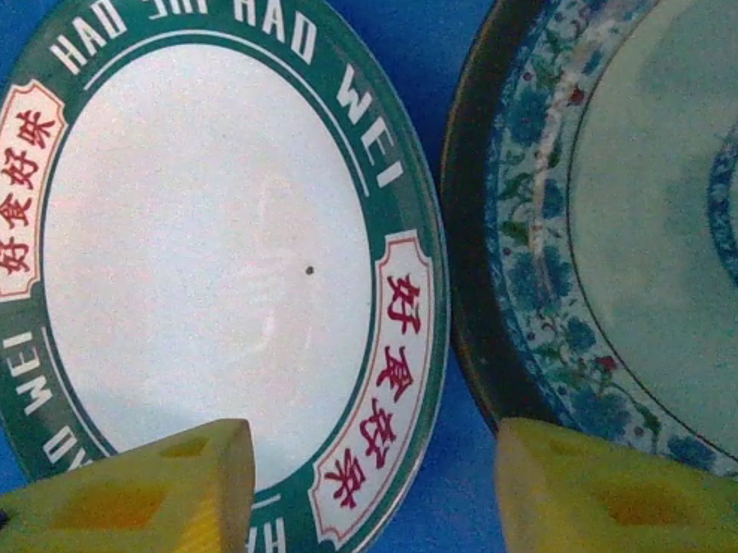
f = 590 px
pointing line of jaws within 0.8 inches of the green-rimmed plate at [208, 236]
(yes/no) no
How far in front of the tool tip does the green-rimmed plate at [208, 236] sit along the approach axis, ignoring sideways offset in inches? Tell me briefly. 3.6 inches from the fingertips.
